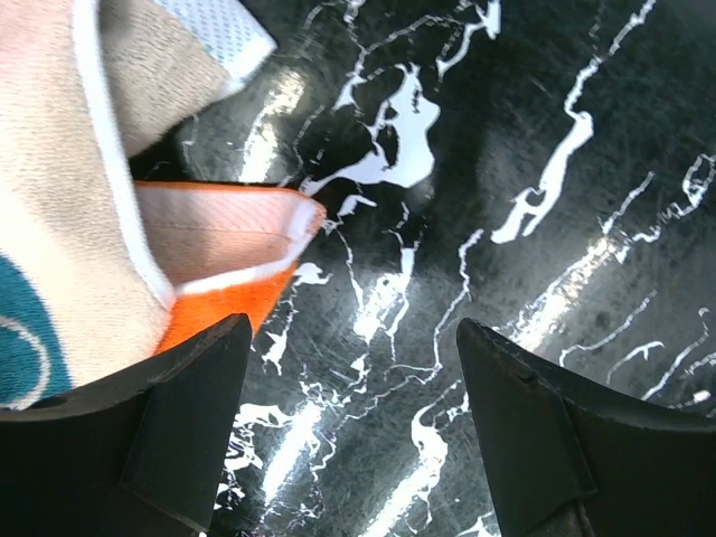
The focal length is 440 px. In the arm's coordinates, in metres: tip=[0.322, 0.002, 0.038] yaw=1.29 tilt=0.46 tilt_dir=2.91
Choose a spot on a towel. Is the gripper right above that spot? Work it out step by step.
Towel: pixel (118, 267)
Where the gripper would land: (356, 291)
Offset right in the image ≈ -0.077 m
Offset up in the image ≈ 0.021 m
Image right, in the arm's axes = (cos(yaw), sin(yaw)) = (cos(1.29), sin(1.29)) = (0.277, 0.961)
Image up, in the arm's axes = (-sin(yaw), cos(yaw)) = (-0.961, 0.277)
Move = offset right · image right + offset up · image up = -0.077 · (0.277, 0.961) + 0.021 · (-0.961, 0.277) = (-0.042, -0.068) m
New position = tip + move = (0.322, 0.002) + (-0.042, -0.068) = (0.280, -0.066) m
Distance to move = √((-0.042)² + (-0.068)²) = 0.080 m
Lined up (within 0.02 m)? 0.080 ≥ 0.02, so no
